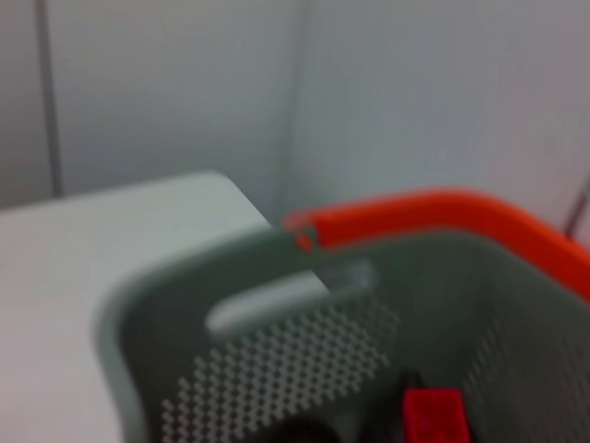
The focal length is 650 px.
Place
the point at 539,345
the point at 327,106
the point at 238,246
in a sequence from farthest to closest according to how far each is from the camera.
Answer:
the point at 327,106, the point at 539,345, the point at 238,246

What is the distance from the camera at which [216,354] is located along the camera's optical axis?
364 mm

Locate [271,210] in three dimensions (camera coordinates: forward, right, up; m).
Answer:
(0.896, -0.032, 0.016)

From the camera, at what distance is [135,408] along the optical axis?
248 millimetres

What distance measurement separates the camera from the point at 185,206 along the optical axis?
2.244 feet

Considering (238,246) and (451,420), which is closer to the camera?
(238,246)

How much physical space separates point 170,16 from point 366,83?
0.733 ft

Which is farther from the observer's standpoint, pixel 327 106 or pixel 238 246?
pixel 327 106

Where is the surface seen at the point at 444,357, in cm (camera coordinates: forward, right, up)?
(46.8, 10.6, -9.6)

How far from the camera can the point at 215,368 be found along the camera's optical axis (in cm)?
37.0

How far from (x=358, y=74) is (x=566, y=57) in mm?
261

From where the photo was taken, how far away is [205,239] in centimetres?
64.3

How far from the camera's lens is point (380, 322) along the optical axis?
437mm

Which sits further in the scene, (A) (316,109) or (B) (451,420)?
(A) (316,109)

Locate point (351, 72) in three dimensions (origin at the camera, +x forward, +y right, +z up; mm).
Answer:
(661, 57, 150)

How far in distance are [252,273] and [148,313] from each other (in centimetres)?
6.2

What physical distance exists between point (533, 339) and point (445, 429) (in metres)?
0.08

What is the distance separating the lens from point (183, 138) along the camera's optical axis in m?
0.79

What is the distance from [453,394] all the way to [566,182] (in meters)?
0.16

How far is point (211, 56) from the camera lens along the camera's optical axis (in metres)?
0.73

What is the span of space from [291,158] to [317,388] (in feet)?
1.40

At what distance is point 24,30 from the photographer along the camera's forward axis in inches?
25.62

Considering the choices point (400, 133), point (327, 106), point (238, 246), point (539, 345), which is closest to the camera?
point (238, 246)
